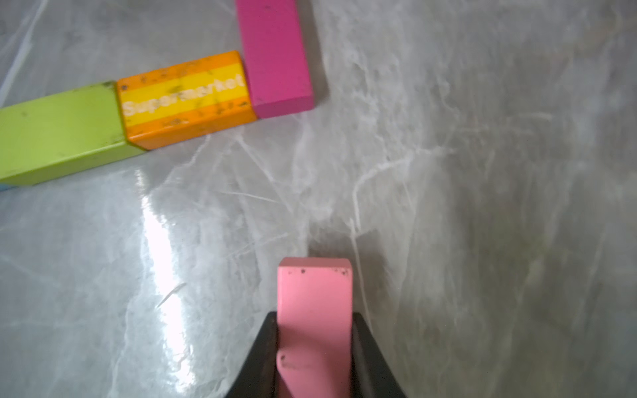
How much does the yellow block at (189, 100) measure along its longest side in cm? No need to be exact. 6cm.
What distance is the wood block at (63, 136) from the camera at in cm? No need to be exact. 10cm.
